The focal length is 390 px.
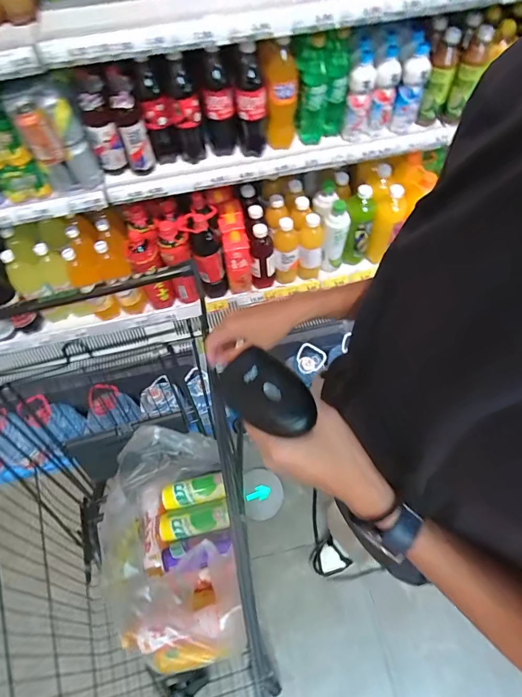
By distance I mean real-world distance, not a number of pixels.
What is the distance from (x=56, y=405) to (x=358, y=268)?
1082 millimetres

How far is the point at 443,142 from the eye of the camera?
41.60 inches

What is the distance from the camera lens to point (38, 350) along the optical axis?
1.268 m

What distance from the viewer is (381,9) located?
0.759 meters

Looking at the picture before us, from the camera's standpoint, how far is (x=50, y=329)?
126.5 cm

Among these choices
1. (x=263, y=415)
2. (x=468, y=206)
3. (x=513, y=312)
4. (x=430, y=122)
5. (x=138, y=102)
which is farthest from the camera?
(x=430, y=122)

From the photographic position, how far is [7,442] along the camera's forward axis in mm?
810

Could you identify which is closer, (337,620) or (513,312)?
(513,312)

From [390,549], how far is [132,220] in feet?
3.562

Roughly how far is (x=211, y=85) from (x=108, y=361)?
869mm

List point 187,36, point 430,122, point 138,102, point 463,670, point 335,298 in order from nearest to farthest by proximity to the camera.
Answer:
point 335,298, point 187,36, point 138,102, point 430,122, point 463,670

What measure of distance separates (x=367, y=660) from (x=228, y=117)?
1576mm

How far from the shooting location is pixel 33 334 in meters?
1.269

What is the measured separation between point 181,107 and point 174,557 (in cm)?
100.1

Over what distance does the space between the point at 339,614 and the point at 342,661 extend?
117 millimetres

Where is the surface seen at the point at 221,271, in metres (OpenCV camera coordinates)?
(-0.127, -0.244, 1.245)

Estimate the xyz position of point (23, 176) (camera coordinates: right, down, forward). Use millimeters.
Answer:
(-567, -409, 931)

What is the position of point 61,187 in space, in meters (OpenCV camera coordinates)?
(-0.498, -0.402, 0.974)

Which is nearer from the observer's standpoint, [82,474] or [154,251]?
[82,474]

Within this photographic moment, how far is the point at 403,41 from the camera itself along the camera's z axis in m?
0.912

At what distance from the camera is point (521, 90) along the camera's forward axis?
247mm

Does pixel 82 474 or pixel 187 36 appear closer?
pixel 187 36

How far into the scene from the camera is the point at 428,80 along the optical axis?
0.910m
